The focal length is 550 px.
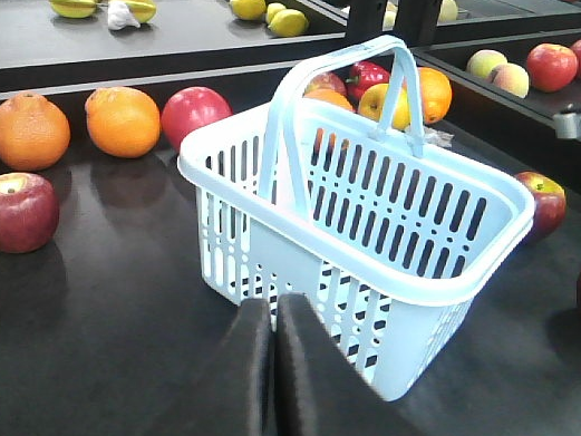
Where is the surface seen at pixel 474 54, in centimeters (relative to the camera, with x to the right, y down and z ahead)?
(37.2, -33.2, 111.9)

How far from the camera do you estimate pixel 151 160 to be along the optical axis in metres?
0.747

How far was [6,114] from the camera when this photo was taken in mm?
647

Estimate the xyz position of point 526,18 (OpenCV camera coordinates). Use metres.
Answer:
(0.549, -0.465, 1.290)

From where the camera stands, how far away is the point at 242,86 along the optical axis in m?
0.873

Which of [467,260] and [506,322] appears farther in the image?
[506,322]

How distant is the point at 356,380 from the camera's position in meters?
0.085

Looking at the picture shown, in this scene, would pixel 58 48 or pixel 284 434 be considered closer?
pixel 284 434

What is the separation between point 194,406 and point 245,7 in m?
1.311

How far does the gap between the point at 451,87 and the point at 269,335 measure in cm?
91.6

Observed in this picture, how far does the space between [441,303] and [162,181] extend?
1.467 ft

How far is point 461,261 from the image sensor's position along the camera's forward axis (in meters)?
0.536

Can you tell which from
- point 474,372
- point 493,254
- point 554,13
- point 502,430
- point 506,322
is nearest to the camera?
point 493,254

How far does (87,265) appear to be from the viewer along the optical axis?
56.0cm

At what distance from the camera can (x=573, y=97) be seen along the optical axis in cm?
112.6

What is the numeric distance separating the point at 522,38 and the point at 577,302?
0.793 m

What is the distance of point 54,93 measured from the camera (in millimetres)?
720
